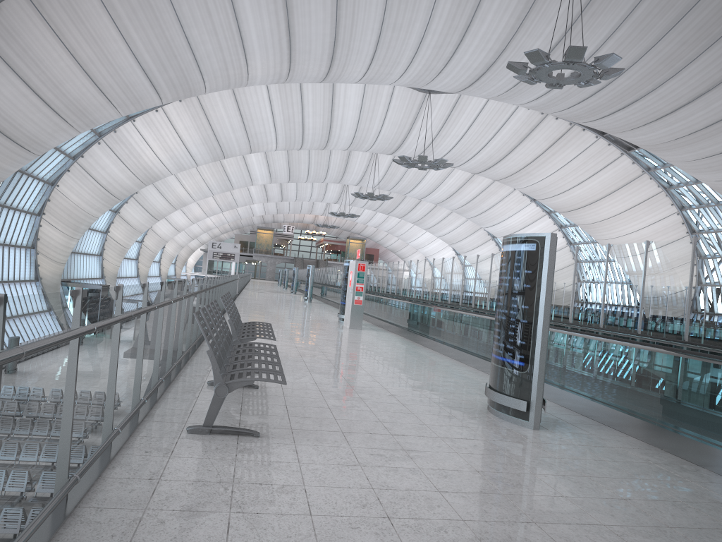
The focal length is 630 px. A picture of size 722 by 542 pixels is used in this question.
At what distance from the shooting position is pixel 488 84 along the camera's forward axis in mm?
31891

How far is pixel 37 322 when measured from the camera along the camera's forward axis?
2596 millimetres

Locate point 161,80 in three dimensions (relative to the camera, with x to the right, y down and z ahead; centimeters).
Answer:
(-878, -835, 2746)

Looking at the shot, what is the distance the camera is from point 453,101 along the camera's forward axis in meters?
42.5

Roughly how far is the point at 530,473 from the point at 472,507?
100cm

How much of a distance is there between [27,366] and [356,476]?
2.16 metres

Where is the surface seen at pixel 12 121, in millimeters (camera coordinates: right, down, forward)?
(-14189, -6097, 25446)

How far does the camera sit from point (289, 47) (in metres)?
27.4

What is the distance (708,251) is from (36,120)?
26.4 m

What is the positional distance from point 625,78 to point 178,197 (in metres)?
45.1

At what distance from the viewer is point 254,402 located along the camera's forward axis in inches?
234

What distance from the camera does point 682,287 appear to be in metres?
7.98

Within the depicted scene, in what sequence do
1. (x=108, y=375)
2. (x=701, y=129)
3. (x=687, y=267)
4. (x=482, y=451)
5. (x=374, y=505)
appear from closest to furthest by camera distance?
(x=374, y=505), (x=108, y=375), (x=482, y=451), (x=687, y=267), (x=701, y=129)

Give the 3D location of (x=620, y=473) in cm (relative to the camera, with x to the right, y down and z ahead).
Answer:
(194, 151, 468)

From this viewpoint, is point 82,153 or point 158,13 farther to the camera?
point 82,153

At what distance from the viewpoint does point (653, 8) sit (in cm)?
2540

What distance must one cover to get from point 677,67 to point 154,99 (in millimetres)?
23888

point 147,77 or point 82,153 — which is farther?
point 82,153

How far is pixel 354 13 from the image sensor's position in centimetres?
2567

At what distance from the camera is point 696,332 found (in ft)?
25.1

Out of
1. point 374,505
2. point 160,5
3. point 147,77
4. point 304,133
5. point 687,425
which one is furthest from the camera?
point 304,133

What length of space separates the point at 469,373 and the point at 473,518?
6292 millimetres

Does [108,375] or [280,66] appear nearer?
[108,375]
